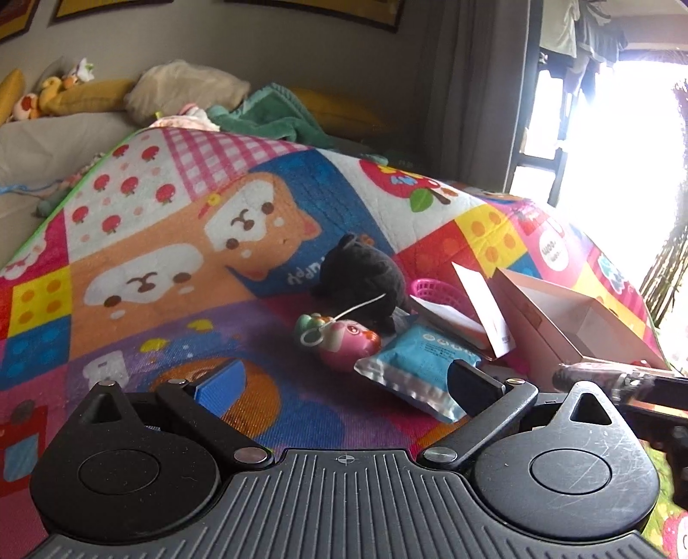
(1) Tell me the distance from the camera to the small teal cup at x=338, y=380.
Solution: No small teal cup in view, so I can't say.
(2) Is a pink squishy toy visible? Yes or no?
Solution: yes
